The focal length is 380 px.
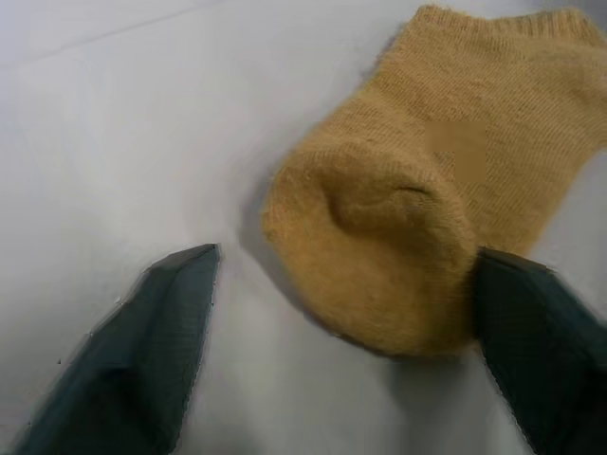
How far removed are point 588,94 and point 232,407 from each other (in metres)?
0.146

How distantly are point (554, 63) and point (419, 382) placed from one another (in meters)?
0.119

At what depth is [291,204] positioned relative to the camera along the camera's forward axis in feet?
0.299

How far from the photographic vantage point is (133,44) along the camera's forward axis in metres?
0.162

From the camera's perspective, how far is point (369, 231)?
9.1 cm

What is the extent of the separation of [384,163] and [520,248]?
0.048 metres

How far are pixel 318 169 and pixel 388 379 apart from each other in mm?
53

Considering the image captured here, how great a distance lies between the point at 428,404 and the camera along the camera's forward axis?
87 millimetres

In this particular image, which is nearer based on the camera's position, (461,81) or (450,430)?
(450,430)

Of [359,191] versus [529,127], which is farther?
[529,127]

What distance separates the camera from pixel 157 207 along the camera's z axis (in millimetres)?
116

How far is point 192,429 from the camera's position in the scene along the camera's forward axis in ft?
0.276

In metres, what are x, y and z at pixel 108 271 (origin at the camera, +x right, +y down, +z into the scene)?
(-0.055, 0.012, 0.104)

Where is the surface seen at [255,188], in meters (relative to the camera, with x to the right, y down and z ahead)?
(-0.016, -0.013, 0.120)

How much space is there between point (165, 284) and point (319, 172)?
4.2 cm

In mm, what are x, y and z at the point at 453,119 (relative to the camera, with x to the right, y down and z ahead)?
(48, -35, 119)

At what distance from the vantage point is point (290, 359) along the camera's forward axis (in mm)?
93

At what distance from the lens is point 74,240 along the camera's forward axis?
10.9 centimetres

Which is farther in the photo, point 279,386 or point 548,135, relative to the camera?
point 548,135

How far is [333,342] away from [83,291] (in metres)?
0.069

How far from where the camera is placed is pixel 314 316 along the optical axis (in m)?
0.098
